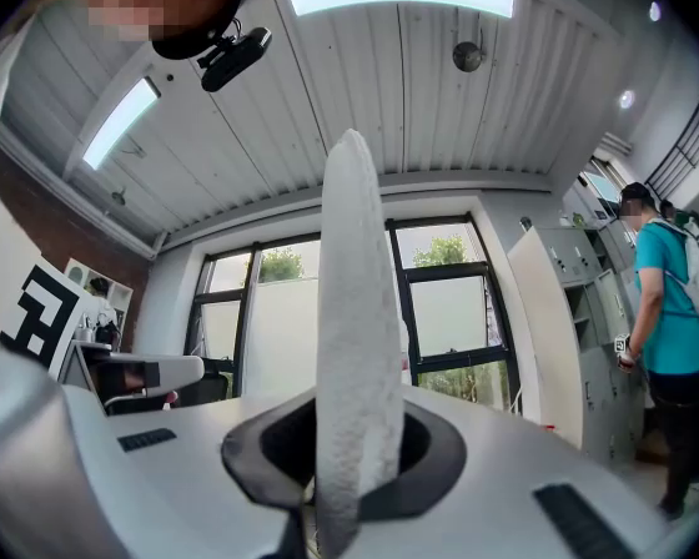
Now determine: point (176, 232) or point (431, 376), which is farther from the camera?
It would be point (176, 232).

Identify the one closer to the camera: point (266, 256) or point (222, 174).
Closer: point (222, 174)

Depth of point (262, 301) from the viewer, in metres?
1.97 m, roughly.

